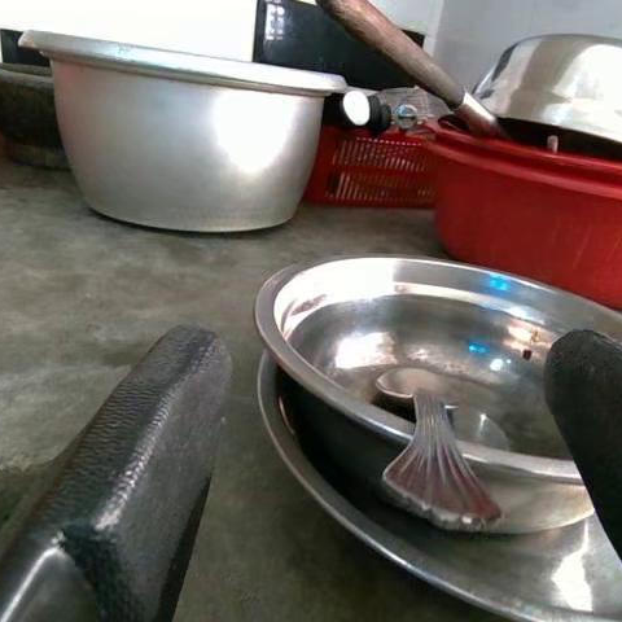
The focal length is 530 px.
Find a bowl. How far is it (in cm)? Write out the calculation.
Position in the image: (182, 141)
Opposite edges: (158, 227), (184, 54)
Apparent size = sqrt((184 - 158)^2 + (227 - 54)^2) = 175 px
Physical size: about 12.4 cm
Depth = focal length * physical size / apparent size = 530 * 12.4 / 175 = 37.6 cm
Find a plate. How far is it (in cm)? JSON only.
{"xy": [556, 575], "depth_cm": 14.6}
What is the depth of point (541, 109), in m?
0.379
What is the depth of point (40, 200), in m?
0.423
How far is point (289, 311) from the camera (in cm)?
19.5
